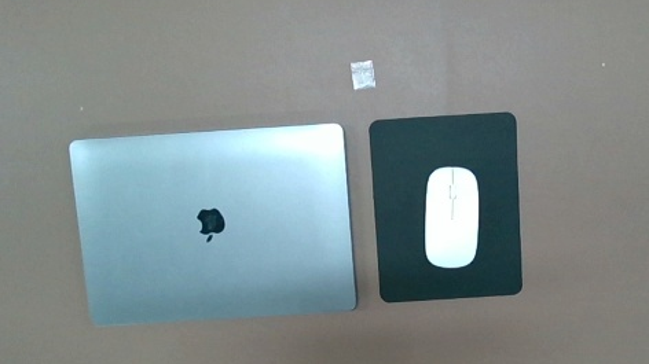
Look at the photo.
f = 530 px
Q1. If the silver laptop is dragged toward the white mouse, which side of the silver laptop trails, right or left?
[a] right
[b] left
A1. b

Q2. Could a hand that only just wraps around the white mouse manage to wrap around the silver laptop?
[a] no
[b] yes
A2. a

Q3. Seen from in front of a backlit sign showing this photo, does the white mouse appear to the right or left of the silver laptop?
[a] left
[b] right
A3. b

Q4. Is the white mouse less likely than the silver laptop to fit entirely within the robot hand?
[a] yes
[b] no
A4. b

